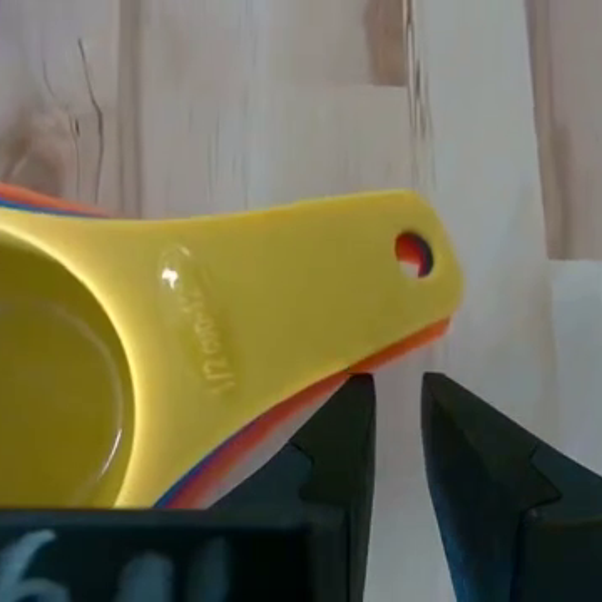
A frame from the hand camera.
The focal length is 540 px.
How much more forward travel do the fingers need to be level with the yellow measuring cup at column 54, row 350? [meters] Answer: Approximately 0.025 m.
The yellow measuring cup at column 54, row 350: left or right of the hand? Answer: Left.
